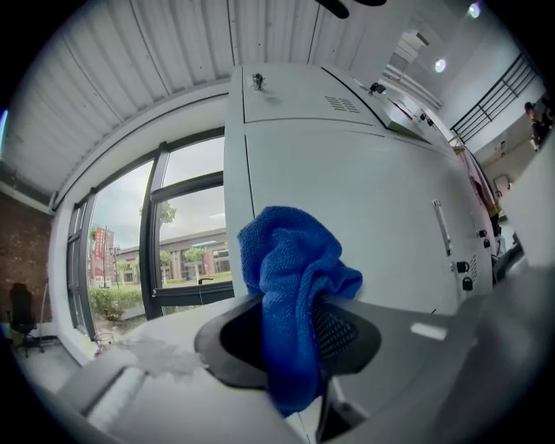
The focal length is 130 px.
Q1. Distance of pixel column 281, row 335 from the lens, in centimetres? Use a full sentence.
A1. Pixel column 281, row 335 appears at a camera distance of 7.2 centimetres.

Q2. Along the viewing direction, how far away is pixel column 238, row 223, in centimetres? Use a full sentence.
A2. Seen from the camera, pixel column 238, row 223 lies at a depth of 12.9 centimetres.

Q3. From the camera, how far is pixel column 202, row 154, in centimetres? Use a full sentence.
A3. The range from the camera to pixel column 202, row 154 is 111.8 centimetres.

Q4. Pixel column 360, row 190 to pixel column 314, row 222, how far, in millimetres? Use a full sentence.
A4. The direct distance between pixel column 360, row 190 and pixel column 314, row 222 works out to 100 millimetres.

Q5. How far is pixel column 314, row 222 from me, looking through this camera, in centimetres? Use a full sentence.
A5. The range from the camera to pixel column 314, row 222 is 9.7 centimetres.

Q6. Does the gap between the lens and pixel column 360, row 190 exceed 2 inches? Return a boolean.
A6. true

